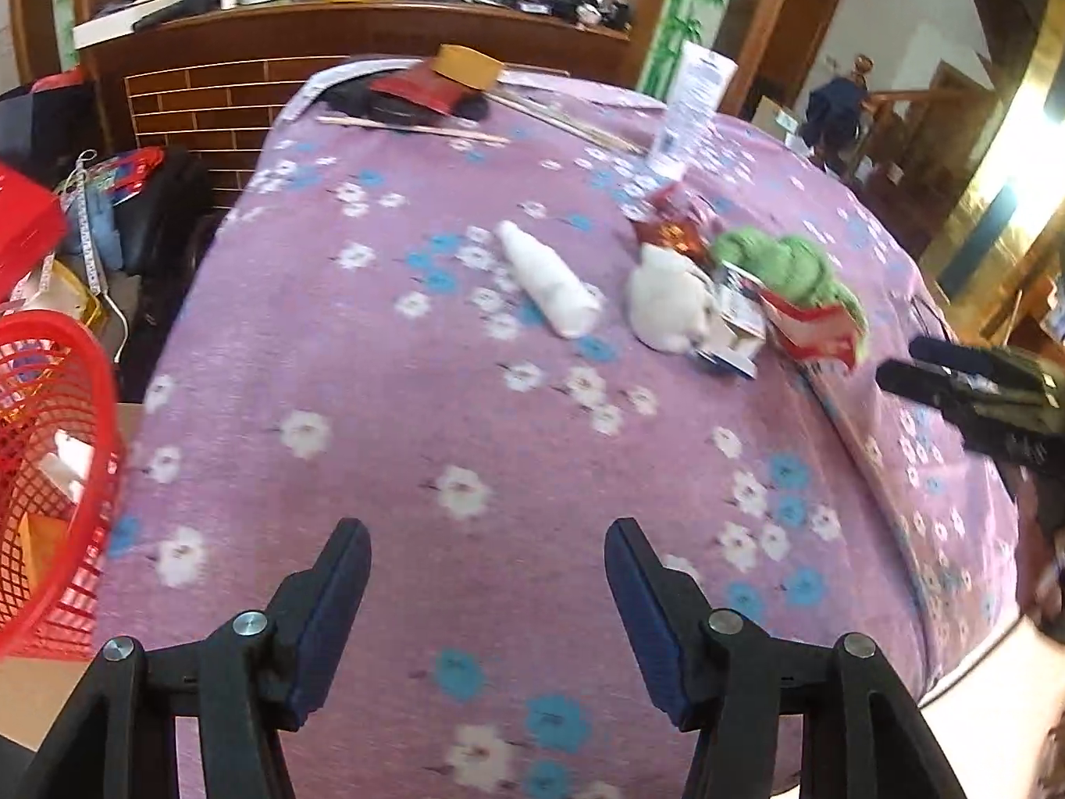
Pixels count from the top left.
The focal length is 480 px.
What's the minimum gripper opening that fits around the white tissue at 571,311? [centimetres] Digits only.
3.0

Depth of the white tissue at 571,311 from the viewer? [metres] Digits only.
0.268

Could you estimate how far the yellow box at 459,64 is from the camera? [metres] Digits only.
0.416

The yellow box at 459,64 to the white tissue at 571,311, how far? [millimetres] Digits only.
349

